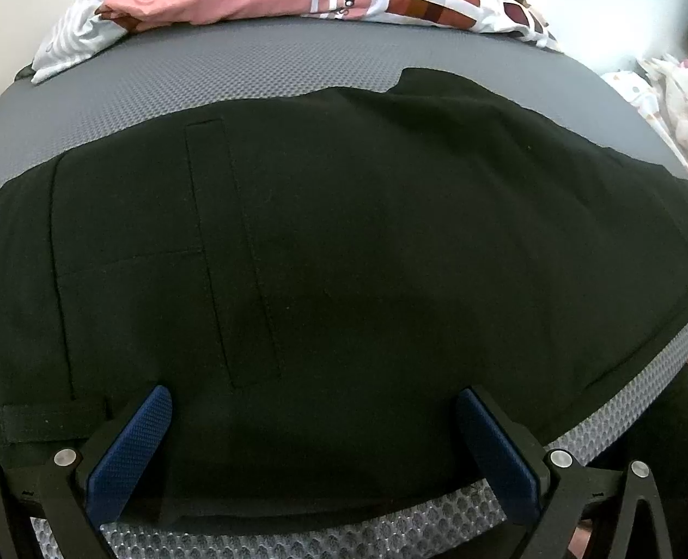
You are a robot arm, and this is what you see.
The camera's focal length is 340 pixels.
<question>How far is pixel (566, 81) to pixel (382, 335)? Give it in mm. Roughly is fine.</question>
<answer>562 mm.</answer>
<question>Tell me the distance between the camera and pixel (431, 200). Give it in mm. Roughly is fine.</question>
<answer>148 mm.</answer>
<question>Check: pixel (478, 147) nearer than 120 mm to camera?</question>
<answer>Nope.</answer>
